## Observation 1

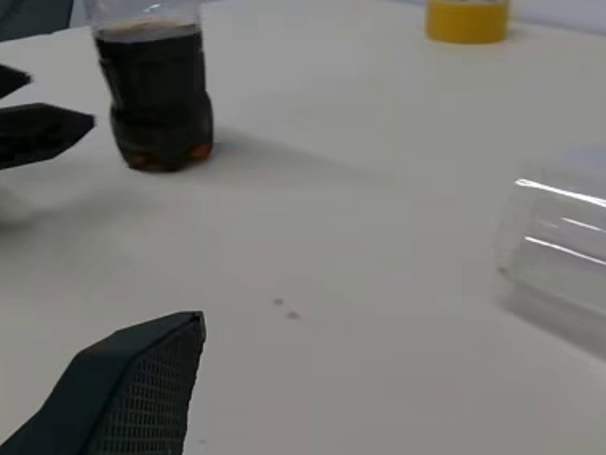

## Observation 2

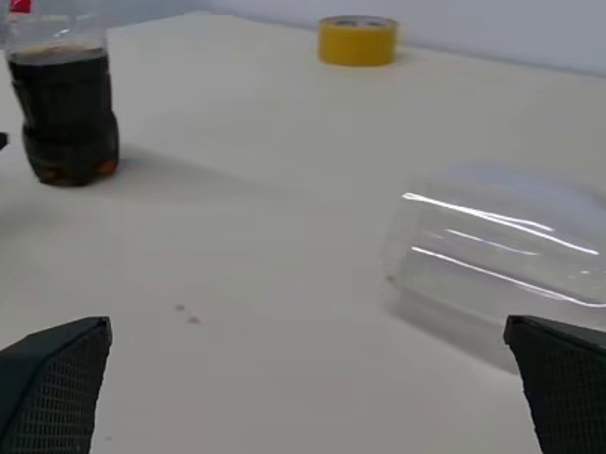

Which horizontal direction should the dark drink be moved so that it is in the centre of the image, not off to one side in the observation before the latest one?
right
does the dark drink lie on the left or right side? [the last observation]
left
